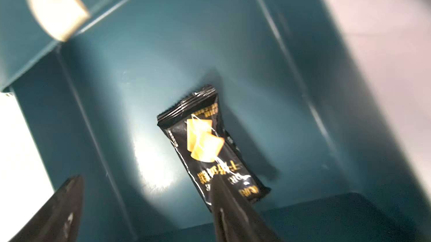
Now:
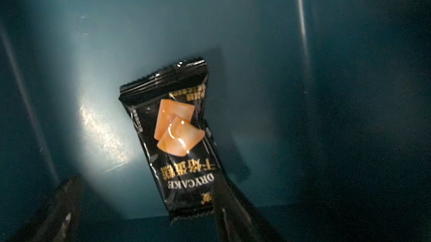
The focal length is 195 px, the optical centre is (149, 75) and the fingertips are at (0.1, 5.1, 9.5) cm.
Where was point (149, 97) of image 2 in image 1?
[179, 119]
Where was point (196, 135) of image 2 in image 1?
[218, 143]
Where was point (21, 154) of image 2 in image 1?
[94, 179]
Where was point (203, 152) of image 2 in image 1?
[227, 155]
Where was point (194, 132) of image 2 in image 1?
[216, 140]
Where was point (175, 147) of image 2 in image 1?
[205, 155]
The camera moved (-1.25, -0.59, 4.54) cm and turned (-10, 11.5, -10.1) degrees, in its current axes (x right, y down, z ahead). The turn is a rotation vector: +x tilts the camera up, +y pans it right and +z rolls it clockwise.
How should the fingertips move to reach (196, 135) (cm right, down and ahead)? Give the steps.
Same point in image 1: (218, 143)
Lens distortion: small
Without the rotation = (218, 143) rotated by (10, -11.5, 10.1) degrees = (166, 111)
Parallax in x = 166 - 196 = -30 px
Pixels from centre = 166 - 149 = 17 px
Depth = (focal length * move right - pixels from centre * move ahead) / parallax = (195 * (-1.25) - 17 * 4.54) / (-30) = (-243.75 - 77.18) / (-30) = -320.93 / (-30) = 10.7 cm
Right of the camera ≈ 2.6 cm
Down from the camera ≈ 3.1 cm
Offset = (right, down, depth) - fingertips = (2.6, 3.1, 10.7) - (0.1, 5.1, 9.5) = (2.5, -2.0, 1.2) cm
If I closed now, would that point be between the fingertips? no
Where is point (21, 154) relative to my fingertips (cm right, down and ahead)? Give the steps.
Same point in image 1: (94, 179)
Lens distortion: small, but non-square pixels can throw off triangulation
Estimated depth ≈ 13.2 cm
Right of the camera ≈ -8.6 cm
Down from the camera ≈ 5.0 cm
Offset = (right, down, depth) - fingertips = (-8.6, 5.0, 13.2) - (0.1, 5.1, 9.5) = (-8.7, -0.1, 3.7) cm
If I closed now, would that point be between the fingertips? no
